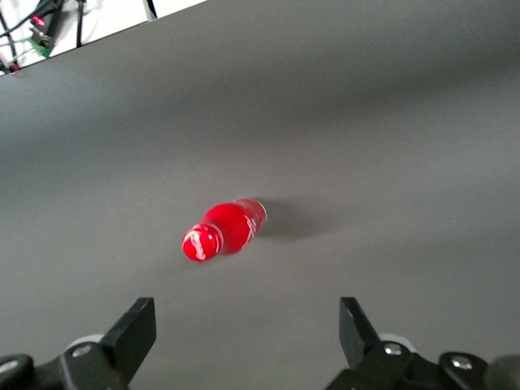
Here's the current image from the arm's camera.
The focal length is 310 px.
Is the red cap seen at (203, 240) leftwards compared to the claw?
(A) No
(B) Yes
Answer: (B) Yes
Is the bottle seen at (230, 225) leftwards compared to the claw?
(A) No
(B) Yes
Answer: (B) Yes
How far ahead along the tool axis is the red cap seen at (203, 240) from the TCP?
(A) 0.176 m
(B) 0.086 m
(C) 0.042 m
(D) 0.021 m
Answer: (B) 0.086 m
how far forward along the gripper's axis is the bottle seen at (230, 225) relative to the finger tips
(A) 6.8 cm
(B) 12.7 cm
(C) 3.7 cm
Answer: (B) 12.7 cm
